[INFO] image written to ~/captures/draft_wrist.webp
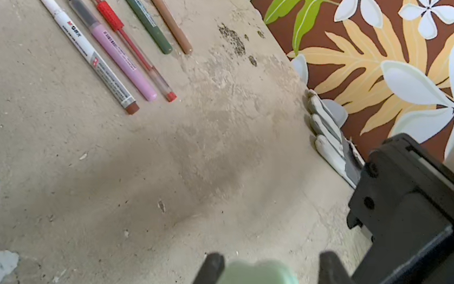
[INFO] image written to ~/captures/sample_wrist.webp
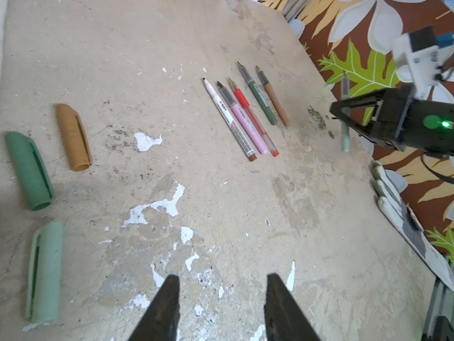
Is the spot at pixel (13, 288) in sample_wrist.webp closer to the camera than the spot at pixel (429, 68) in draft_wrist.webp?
Yes
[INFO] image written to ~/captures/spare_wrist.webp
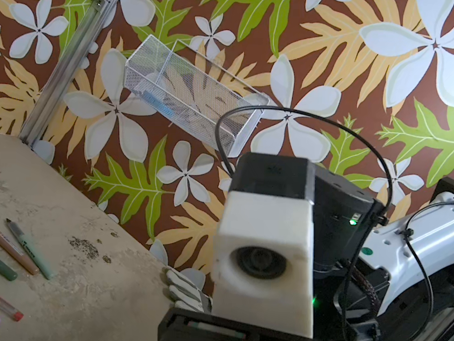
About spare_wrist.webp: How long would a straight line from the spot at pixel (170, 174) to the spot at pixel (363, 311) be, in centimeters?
57 cm
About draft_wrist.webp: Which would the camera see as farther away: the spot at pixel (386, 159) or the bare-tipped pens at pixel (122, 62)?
The bare-tipped pens at pixel (122, 62)
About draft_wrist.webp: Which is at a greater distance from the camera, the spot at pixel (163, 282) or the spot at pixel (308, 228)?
The spot at pixel (308, 228)
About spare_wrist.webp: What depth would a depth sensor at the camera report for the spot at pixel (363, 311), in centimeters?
25 cm
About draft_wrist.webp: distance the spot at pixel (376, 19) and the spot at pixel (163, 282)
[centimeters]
56 cm
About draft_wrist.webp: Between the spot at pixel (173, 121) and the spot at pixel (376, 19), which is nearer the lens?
The spot at pixel (173, 121)
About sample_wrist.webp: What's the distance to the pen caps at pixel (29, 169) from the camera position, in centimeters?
17 cm
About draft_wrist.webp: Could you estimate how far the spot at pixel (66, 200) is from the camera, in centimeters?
26 cm
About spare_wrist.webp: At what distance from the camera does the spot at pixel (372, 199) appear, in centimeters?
21 cm
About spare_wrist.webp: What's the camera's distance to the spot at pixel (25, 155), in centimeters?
67 cm
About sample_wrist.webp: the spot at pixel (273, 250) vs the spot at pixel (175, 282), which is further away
The spot at pixel (273, 250)
